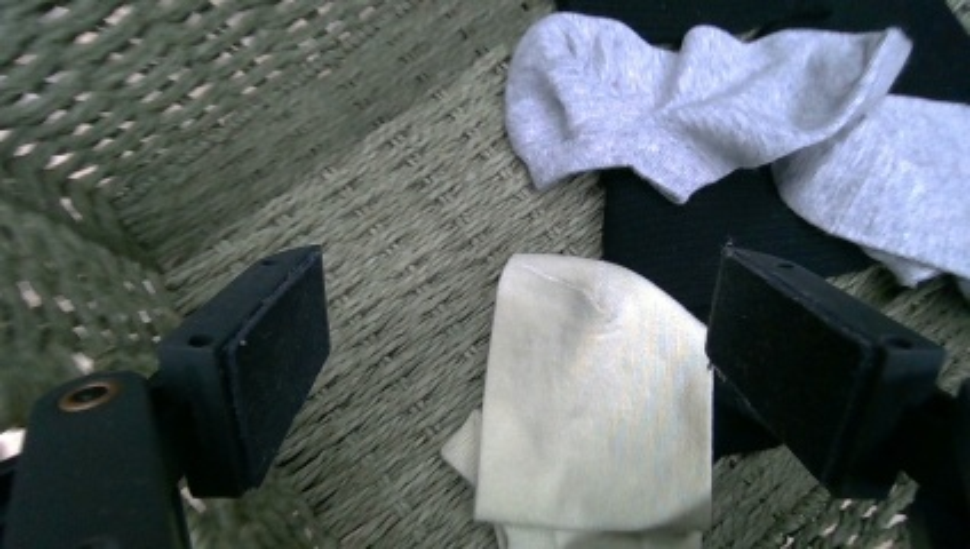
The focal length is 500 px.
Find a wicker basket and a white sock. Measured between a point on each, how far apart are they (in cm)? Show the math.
Wicker basket: pixel (229, 131), depth ~ 19.8 cm
White sock: pixel (692, 113), depth ~ 17.0 cm
Difference across the image ~ 17.3 cm
Depth difference = 19.8 - 17.0 = 2.8 cm
Straight-line distance = sqrt(difference across the image**2 + depth difference**2) = sqrt(17.3**2 + 2.8**2) = 17.5 cm
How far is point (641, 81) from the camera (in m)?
0.192
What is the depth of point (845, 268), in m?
0.186
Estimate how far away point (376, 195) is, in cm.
19.6
